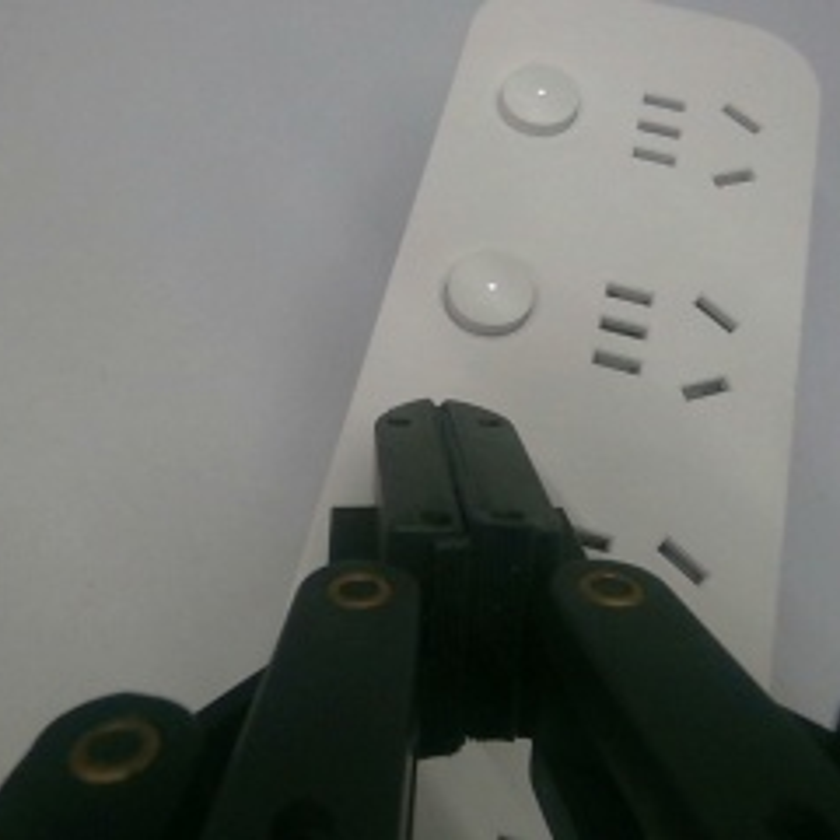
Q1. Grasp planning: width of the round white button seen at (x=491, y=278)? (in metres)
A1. 0.014 m

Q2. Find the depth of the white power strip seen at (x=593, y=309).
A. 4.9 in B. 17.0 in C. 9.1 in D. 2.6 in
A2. A

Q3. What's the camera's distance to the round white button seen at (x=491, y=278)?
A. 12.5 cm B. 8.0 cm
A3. A

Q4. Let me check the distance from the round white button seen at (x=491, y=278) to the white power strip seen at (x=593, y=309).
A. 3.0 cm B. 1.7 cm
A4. B

